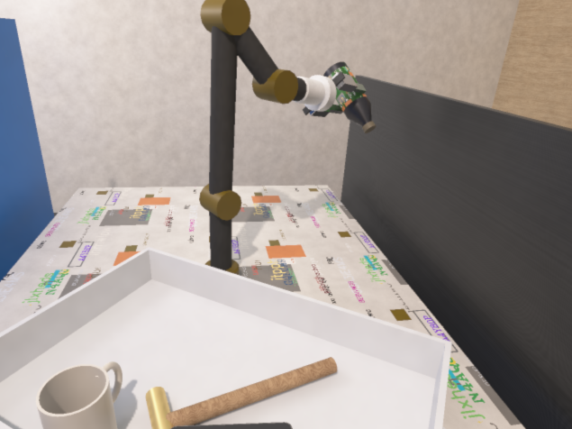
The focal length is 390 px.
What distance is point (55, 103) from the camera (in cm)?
223.5

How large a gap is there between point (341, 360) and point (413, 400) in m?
0.124

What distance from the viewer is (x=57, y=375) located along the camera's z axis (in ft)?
1.574

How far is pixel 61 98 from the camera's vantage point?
88.10 inches

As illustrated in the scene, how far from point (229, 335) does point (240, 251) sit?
1.024 feet

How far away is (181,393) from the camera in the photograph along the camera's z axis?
581 millimetres

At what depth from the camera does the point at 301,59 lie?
8.729 ft

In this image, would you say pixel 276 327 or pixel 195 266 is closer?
pixel 276 327

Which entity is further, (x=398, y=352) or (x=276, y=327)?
(x=276, y=327)

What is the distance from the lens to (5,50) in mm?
1053

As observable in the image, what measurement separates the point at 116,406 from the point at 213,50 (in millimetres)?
574

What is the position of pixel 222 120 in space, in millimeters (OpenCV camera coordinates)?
(-115, -169, 710)

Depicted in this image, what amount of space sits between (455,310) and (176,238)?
0.685 meters

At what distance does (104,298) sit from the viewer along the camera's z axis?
734 millimetres

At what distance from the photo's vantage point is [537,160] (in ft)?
1.991

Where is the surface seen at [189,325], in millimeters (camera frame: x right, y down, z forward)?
(-175, 202, 717)

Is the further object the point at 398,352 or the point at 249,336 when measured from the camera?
the point at 249,336

